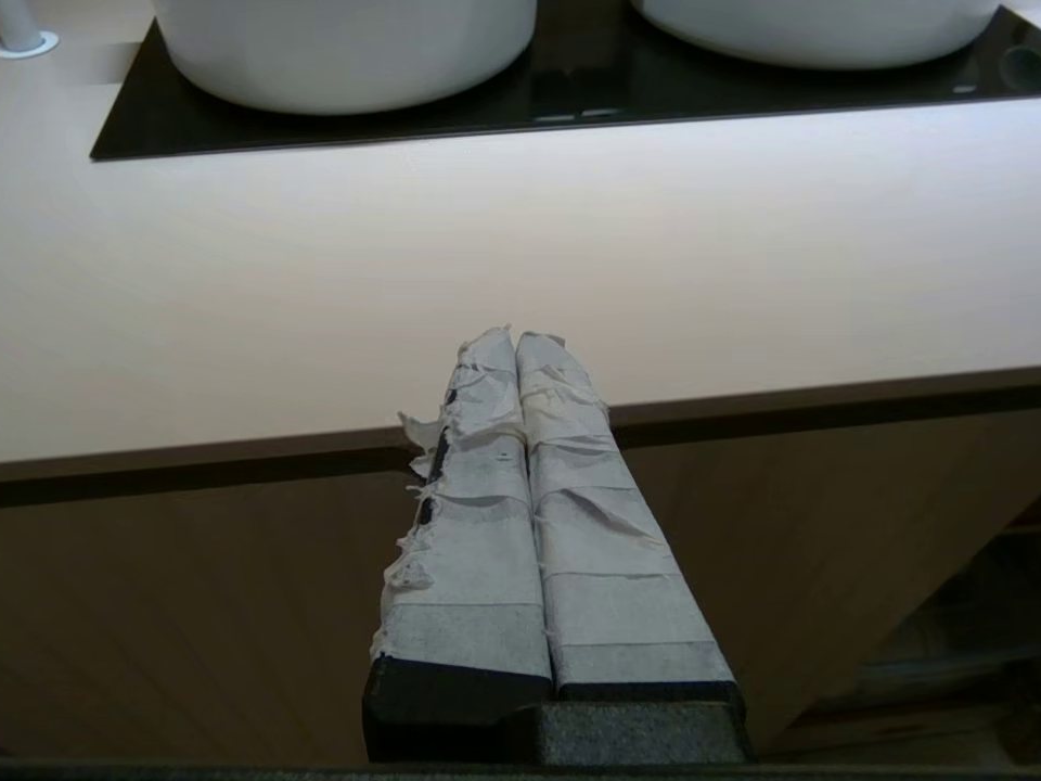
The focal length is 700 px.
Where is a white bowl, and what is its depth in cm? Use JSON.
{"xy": [283, 55], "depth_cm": 47.5}
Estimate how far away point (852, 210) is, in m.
0.436
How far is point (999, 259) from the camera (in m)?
0.404
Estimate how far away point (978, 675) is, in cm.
91.4
